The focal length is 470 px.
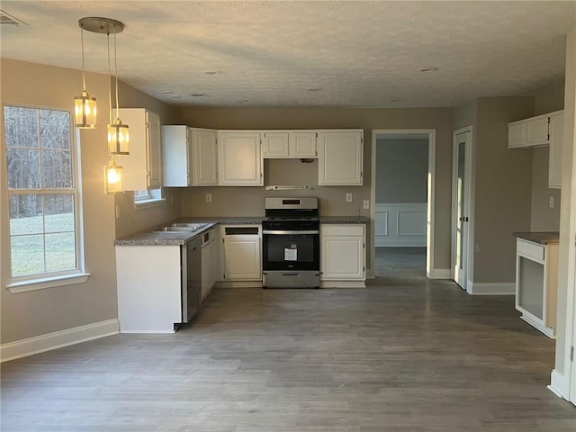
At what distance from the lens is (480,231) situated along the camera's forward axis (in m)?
5.84

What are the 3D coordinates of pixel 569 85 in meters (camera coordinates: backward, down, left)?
(-3.12, -0.88, -1.88)

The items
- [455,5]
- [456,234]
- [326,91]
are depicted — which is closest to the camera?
[455,5]

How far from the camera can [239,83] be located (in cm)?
483

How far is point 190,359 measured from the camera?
12.6 ft

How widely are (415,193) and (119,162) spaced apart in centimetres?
687

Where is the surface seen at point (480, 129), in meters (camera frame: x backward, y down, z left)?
(-5.78, -1.08, -2.38)

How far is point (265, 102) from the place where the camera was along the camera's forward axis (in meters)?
6.15

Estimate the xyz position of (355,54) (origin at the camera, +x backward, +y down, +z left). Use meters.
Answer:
(-3.67, -1.27, -0.53)

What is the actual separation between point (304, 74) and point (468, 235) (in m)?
3.14

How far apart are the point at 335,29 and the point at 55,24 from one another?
1781 millimetres

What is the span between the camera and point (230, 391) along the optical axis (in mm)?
3264

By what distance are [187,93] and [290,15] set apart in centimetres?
291

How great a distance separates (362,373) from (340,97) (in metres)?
3.49

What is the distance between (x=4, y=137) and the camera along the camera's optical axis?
3.74 meters

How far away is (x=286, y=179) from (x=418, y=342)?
11.1 ft

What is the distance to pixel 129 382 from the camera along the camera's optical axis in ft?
11.2

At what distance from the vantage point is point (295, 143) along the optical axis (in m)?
6.51

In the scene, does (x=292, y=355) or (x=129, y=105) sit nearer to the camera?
(x=292, y=355)

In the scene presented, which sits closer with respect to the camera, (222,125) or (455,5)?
(455,5)

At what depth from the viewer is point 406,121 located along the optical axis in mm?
6719

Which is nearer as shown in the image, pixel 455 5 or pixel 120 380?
pixel 455 5

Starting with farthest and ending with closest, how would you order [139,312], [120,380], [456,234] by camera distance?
1. [456,234]
2. [139,312]
3. [120,380]
